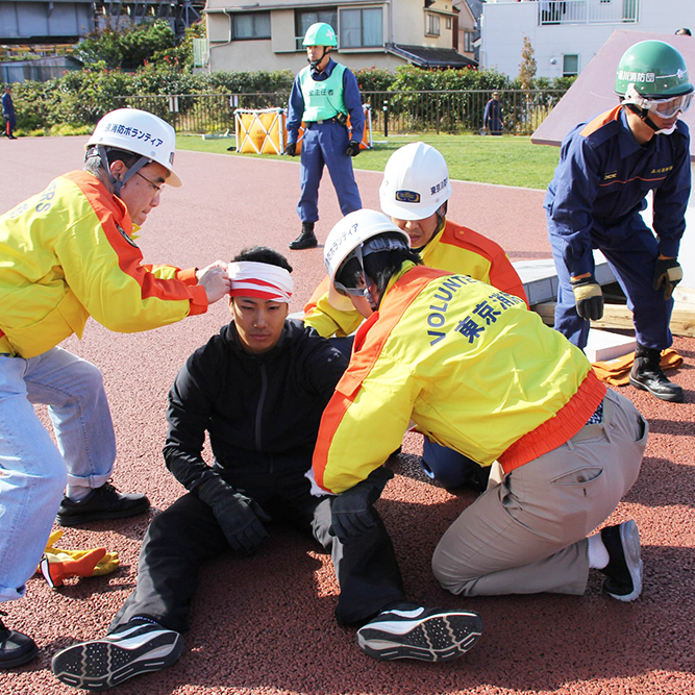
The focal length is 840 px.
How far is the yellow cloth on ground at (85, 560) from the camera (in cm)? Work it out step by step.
Edges: (48, 538), (117, 567)
True size ≈ 28.7 cm
Apparent size = sqrt((117 - 48)^2 + (567 - 538)^2) = 75 px
Distance = focal length * true size / apparent size = 840 * 28.7 / 75 = 321.4 cm
